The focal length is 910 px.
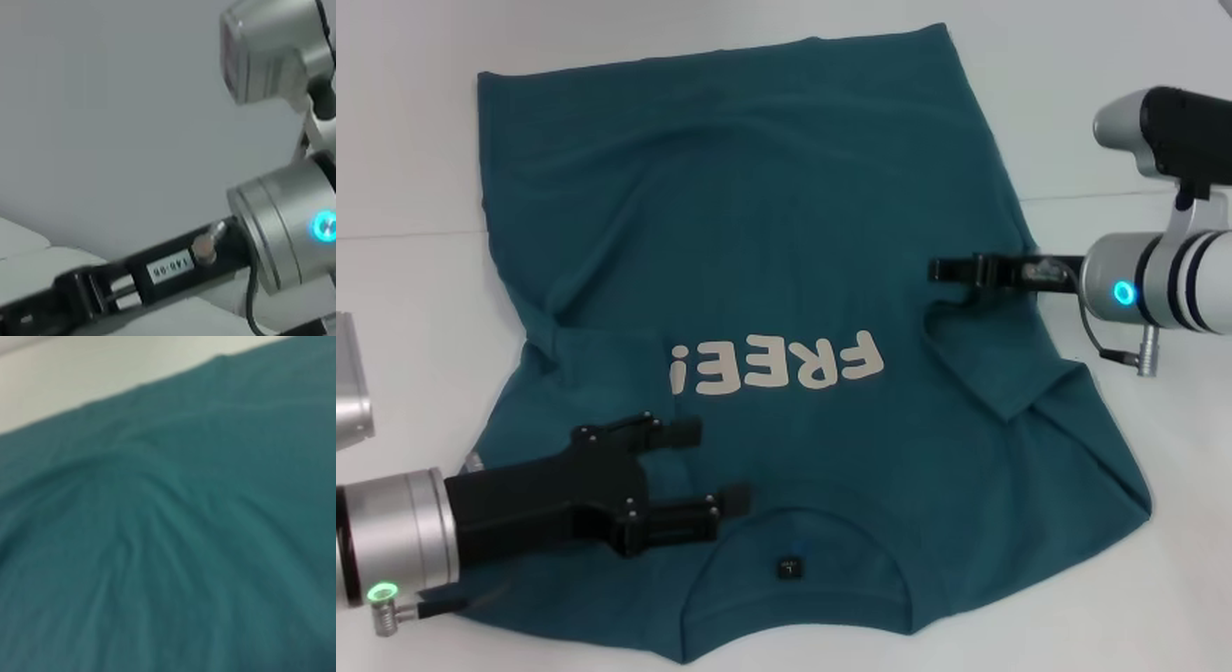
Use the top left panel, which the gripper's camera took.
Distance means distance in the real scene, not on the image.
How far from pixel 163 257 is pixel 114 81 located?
41.8 centimetres

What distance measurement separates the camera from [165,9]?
0.823 meters

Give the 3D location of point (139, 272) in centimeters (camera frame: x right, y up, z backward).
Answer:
(-1.4, -5.1, -44.3)

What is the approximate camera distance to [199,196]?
82.5cm

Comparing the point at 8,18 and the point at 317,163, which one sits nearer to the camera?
the point at 317,163

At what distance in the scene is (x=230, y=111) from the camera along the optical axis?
2.656 feet

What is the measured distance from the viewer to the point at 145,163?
2.752 ft

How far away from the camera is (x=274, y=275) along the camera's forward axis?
1.441ft

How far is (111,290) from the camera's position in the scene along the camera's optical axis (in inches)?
17.34

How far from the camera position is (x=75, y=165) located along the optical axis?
862 millimetres

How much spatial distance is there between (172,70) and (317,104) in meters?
0.382

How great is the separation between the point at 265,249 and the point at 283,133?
1.224ft

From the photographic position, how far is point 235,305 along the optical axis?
0.817 m

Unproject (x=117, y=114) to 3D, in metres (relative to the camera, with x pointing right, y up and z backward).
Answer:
(-0.047, 0.050, -0.844)

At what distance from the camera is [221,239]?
44.5cm

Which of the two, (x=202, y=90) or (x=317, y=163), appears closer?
(x=317, y=163)

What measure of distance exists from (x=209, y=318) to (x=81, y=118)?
0.743 feet

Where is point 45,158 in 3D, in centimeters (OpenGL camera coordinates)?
(-11.8, 0.9, -87.2)

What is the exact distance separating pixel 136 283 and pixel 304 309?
1.278 ft

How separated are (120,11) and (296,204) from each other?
442mm
